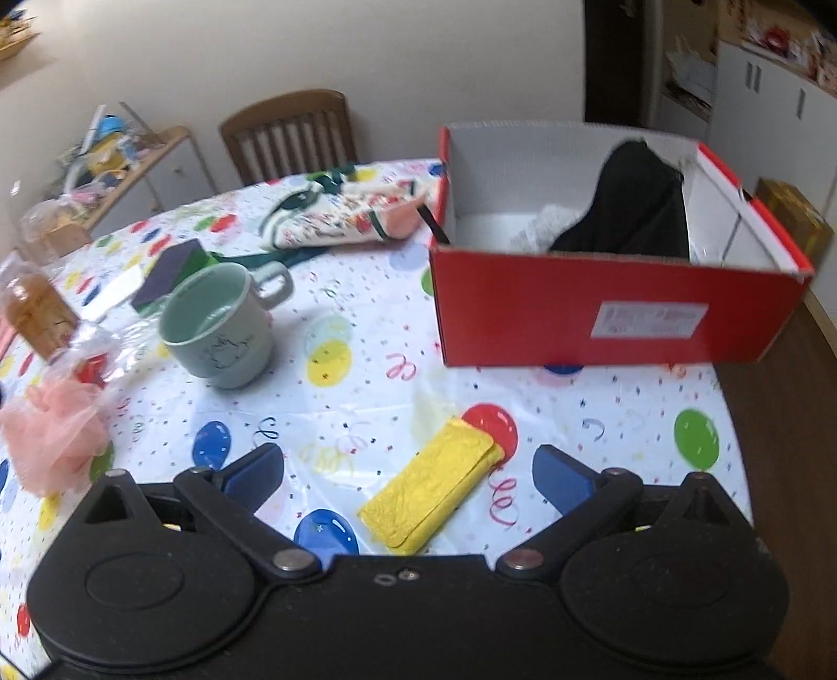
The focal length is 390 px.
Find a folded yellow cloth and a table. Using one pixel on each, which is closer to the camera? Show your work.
Folded yellow cloth: at (431, 494), depth ≈ 21.4 cm
Table: at (366, 387), depth ≈ 28.7 cm
Comparison: 21.4 < 28.7
Closer to the camera: folded yellow cloth
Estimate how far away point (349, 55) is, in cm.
86.6
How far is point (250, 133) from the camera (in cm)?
103.4
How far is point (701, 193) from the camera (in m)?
0.292
